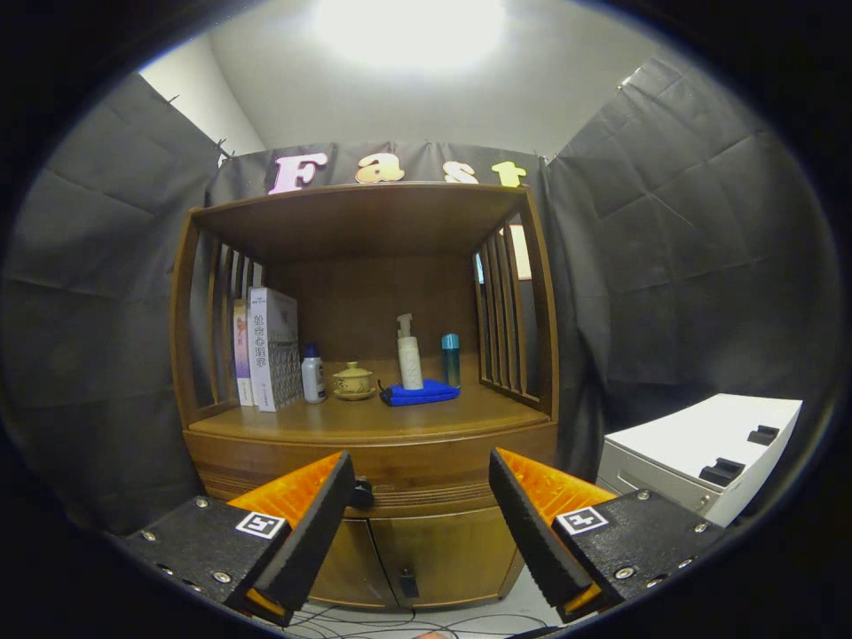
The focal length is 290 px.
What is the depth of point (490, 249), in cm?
57.5
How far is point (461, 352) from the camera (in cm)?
71.1
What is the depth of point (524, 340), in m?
0.460
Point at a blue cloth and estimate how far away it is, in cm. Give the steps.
Position in the image: (438, 391)
Endpoints: (381, 396), (455, 387)
Apparent span = √((455 - 381)² + (396 - 387)²) = 75 px
Actual span ≈ 14.0 cm
Depth = focal length · actual span / apparent span = 290 · 14.0 / 75 = 54.1 cm
